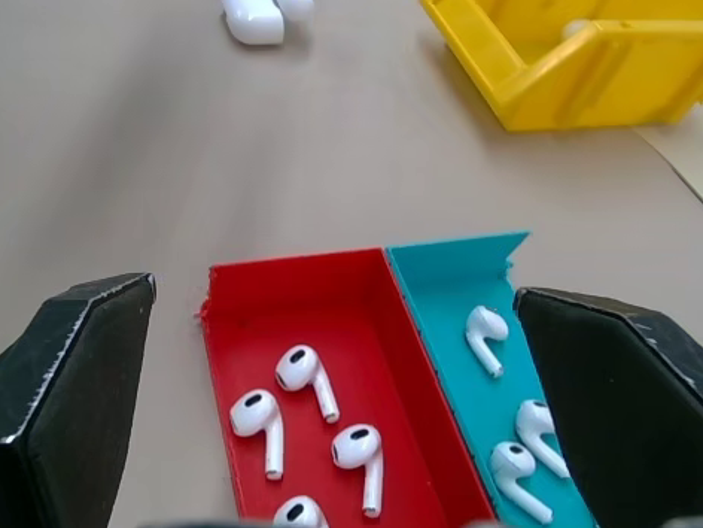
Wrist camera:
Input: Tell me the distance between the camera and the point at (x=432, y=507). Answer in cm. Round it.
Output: approx. 21 cm
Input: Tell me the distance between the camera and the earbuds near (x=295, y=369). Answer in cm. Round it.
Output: approx. 22 cm
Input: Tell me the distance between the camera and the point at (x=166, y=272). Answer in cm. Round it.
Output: approx. 24 cm
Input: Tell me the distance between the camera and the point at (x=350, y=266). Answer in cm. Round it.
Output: approx. 24 cm
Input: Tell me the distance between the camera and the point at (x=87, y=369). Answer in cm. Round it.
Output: approx. 7 cm
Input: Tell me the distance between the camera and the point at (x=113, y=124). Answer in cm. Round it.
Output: approx. 29 cm
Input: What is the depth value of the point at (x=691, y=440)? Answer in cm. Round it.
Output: approx. 7 cm
